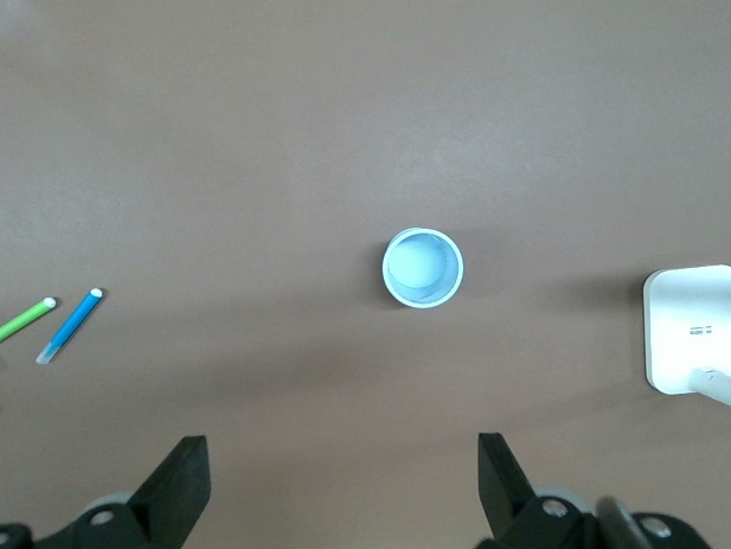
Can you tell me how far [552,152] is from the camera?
1.921 feet

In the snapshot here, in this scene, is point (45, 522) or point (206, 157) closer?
point (206, 157)

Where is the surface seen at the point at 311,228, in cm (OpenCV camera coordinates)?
(-7.2, -6.1, 60.9)

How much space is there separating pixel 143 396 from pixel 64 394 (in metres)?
0.114

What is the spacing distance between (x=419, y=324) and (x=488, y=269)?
0.117 m

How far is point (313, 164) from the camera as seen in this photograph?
0.599 m

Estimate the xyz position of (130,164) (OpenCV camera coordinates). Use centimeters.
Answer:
(-31.0, -14.6, 60.8)

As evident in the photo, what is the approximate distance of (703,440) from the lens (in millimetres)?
622

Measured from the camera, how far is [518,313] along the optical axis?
612 millimetres

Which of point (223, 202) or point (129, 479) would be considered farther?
point (129, 479)

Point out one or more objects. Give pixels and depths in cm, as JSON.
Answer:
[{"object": "blue marker", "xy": [69, 326], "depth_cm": 62.4}, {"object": "blue cup", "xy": [424, 267], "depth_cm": 60.3}]

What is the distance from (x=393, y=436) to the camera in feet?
2.093

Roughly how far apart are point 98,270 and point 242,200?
221mm

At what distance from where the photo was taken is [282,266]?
24.24 inches

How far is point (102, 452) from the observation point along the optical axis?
65.7cm

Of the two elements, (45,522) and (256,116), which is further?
(45,522)

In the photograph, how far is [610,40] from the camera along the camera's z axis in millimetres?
567

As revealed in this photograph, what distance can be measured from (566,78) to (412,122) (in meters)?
0.203
